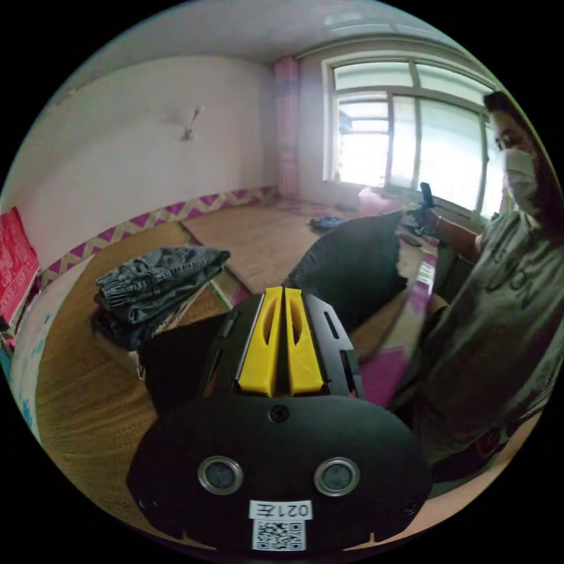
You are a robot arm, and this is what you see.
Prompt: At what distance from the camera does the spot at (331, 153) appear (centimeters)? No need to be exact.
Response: Looks like 138 centimeters.

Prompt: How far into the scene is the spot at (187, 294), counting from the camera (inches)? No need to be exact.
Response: Its depth is about 16 inches.

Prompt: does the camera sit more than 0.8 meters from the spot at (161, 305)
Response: no

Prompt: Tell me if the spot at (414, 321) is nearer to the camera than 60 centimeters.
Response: yes

